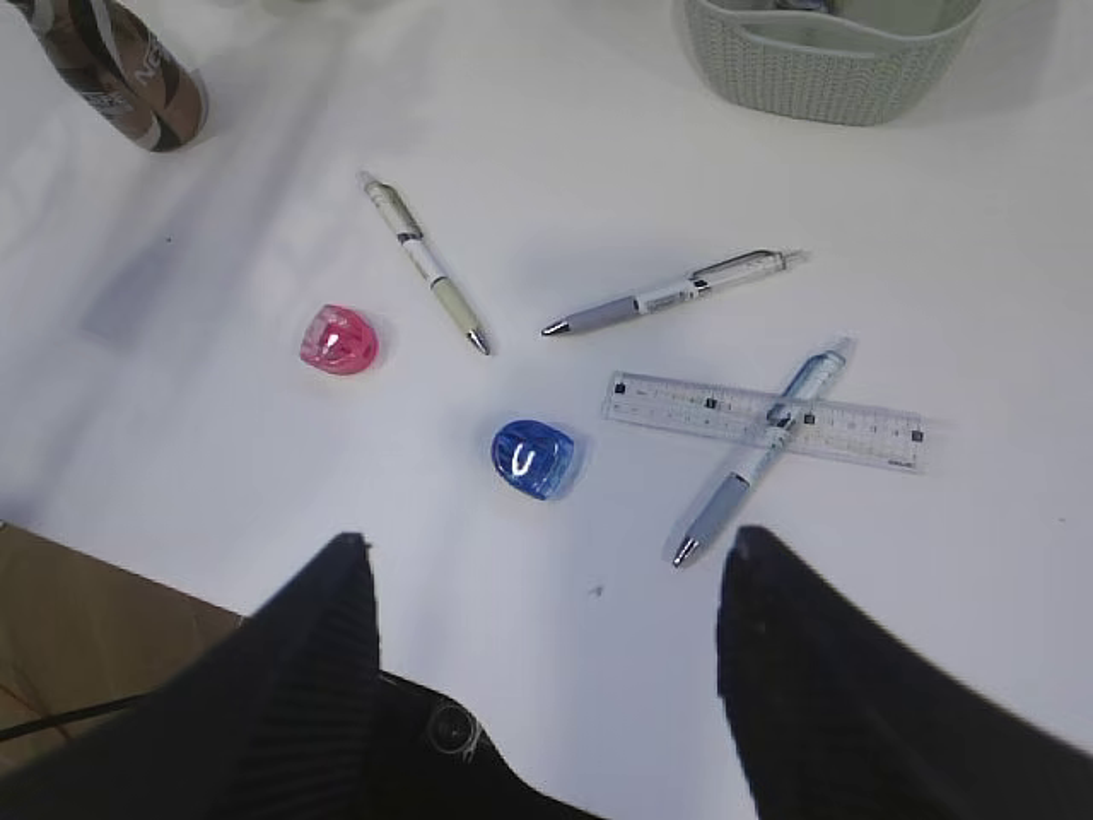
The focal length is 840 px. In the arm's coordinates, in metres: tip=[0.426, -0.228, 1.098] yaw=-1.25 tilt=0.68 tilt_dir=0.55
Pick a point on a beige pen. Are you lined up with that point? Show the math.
Beige pen: at (385, 197)
Spot straight below the gripper: (643, 568)
Error right in the image: about -0.149 m
Error up in the image: about 0.222 m
Image right, in the arm's axes = (cos(yaw), sin(yaw)) = (cos(-1.25), sin(-1.25)) = (0.315, -0.949)
Image up, in the arm's axes = (-sin(yaw), cos(yaw)) = (0.949, 0.315)
Move = error right * image right + error up * image up = -0.149 * (0.315, -0.949) + 0.222 * (0.949, 0.315) = (0.164, 0.211) m
Target = tip + move = (0.426, -0.228) + (0.164, 0.211) = (0.590, -0.017) m
Length of the move = sqrt(0.164^2 + 0.211^2) = 0.267 m
Lined up (within 0.02 m)? 0.267 >= 0.02, so no
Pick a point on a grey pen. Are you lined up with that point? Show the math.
Grey pen: at (753, 265)
Spot straight below the gripper: (643, 568)
Error right in the image: about 0.065 m
Error up in the image: about 0.161 m
Image right, in the arm's axes = (cos(yaw), sin(yaw)) = (cos(-1.25), sin(-1.25)) = (0.315, -0.949)
Image up, in the arm's axes = (-sin(yaw), cos(yaw)) = (0.949, 0.315)
Move = error right * image right + error up * image up = 0.065 * (0.315, -0.949) + 0.161 * (0.949, 0.315) = (0.173, -0.011) m
Target = tip + move = (0.426, -0.228) + (0.173, -0.011) = (0.599, -0.239) m
Length of the move = sqrt(0.173^2 + (-0.011)^2) = 0.173 m
Lined up (within 0.02 m)? 0.173 >= 0.02, so no
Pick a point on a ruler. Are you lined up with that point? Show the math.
Ruler: at (875, 436)
Spot straight below the gripper: (643, 568)
Error right in the image: about 0.117 m
Error up in the image: about 0.063 m
Image right, in the arm's axes = (cos(yaw), sin(yaw)) = (cos(-1.25), sin(-1.25)) = (0.315, -0.949)
Image up, in the arm's axes = (-sin(yaw), cos(yaw)) = (0.949, 0.315)
Move = error right * image right + error up * image up = 0.117 * (0.315, -0.949) + 0.063 * (0.949, 0.315) = (0.097, -0.091) m
Target = tip + move = (0.426, -0.228) + (0.097, -0.091) = (0.523, -0.319) m
Length of the move = sqrt(0.097^2 + (-0.091)^2) = 0.133 m
Lined up (within 0.02 m)? 0.133 >= 0.02, so no
